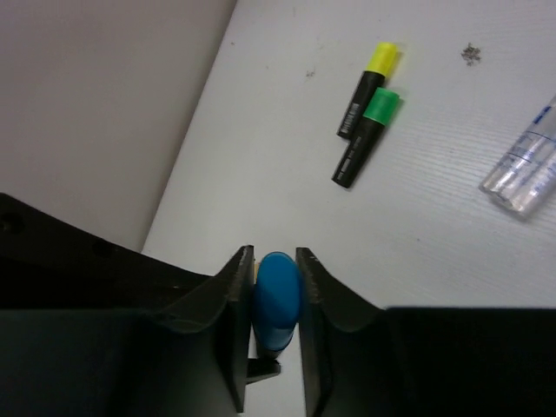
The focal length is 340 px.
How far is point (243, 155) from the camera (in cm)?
51.3
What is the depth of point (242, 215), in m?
0.48
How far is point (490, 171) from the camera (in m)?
0.25
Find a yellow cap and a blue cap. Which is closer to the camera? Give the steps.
Yellow cap: pixel (380, 64), depth ≈ 35.1 cm
Blue cap: pixel (276, 293), depth ≈ 11.4 cm
Comparison: 11.4 < 35.1
Closer: blue cap
